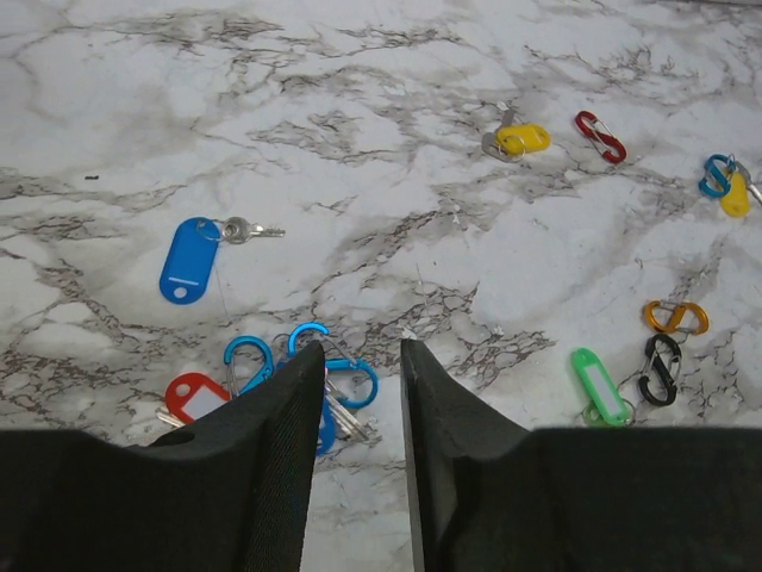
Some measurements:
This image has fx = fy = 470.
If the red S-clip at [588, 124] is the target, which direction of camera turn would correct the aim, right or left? Right.
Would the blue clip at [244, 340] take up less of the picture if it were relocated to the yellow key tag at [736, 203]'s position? Yes.
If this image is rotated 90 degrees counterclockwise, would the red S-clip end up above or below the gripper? Above.
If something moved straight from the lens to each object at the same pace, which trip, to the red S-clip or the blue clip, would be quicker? The blue clip.
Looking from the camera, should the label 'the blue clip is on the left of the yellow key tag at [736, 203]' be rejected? No.
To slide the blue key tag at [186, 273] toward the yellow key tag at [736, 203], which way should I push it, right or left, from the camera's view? Right.
